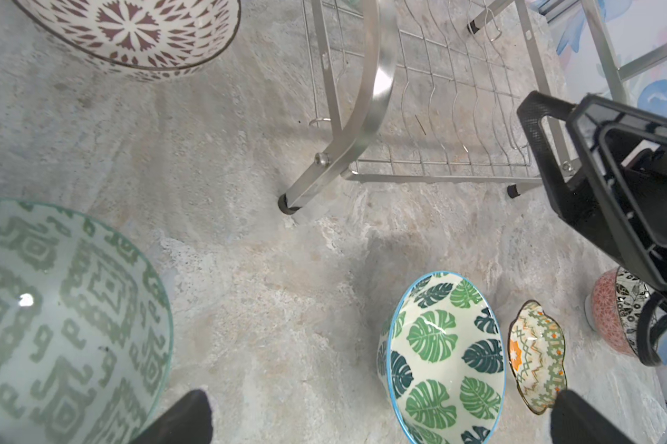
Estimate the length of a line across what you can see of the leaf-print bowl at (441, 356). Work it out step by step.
True size ≈ 10.3 cm
Edge pixels: (388, 391), (501, 344)
Apparent size = √((501 − 388)² + (391 − 344)²) = 122 px
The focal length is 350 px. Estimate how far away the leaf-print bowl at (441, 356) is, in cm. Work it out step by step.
Distance from the camera = focal length × true size ÷ apparent size = 350 × 10.3 ÷ 122 = 29.5 cm
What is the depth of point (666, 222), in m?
0.156
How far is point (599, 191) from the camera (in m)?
0.156
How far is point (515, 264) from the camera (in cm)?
43.5
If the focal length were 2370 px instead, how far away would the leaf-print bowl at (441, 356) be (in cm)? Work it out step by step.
Distance from the camera = focal length × true size ÷ apparent size = 2370 × 10.3 ÷ 122 = 200.1 cm
